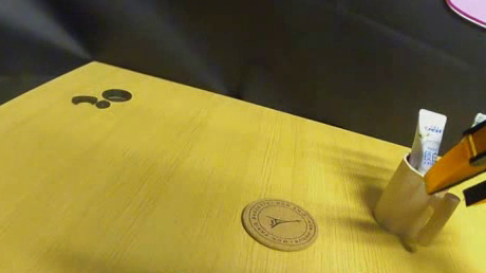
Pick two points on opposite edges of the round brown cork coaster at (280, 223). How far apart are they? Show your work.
Actual size ~ 8.4 cm
Edge pixels: (241, 217), (317, 232)
Size in the image = sqrt((317 - 241)**2 + (232 - 217)**2) = 77 px
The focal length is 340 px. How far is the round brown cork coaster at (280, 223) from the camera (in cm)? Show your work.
Distance from the camera = focal length * actual size / size in the image = 340 * 8.4 / 77 = 37.1 cm
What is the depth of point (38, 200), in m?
0.261
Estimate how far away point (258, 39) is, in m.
0.563
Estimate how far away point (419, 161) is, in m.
0.406
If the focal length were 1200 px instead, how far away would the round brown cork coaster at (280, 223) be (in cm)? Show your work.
Distance from the camera = focal length * actual size / size in the image = 1200 * 8.4 / 77 = 130.9 cm
